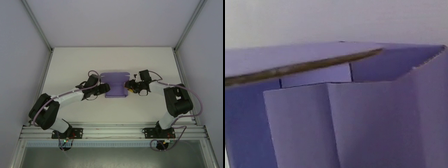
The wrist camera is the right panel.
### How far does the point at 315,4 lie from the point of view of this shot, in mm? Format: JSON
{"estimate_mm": 185}

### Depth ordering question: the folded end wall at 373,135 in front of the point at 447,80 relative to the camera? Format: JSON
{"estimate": true}

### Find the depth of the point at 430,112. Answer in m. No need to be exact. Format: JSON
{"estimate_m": 0.09}

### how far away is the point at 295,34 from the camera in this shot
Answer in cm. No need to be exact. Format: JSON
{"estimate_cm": 21}

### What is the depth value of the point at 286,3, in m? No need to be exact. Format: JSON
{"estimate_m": 0.21}

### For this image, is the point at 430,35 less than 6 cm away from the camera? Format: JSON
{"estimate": false}

